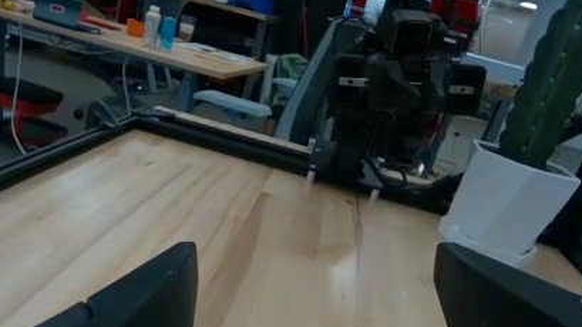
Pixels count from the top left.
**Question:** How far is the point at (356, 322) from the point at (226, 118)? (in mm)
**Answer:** Roughly 1246 mm in a straight line.

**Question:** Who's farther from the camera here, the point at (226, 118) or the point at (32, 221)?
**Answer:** The point at (226, 118) is further away.

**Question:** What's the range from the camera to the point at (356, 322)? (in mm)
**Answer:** Approximately 417 mm.

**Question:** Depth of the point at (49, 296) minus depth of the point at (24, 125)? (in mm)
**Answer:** Estimated -2573 mm.

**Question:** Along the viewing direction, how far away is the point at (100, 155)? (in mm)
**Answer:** Somewhere near 648 mm.

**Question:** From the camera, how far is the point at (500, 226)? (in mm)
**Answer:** Somewhere near 609 mm.

